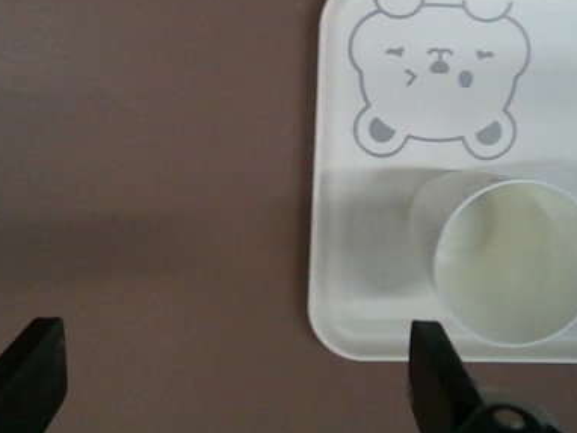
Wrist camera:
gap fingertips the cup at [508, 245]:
0.224 meters.
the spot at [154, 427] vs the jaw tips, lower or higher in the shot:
Lower.
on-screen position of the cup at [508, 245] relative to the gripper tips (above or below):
Above.
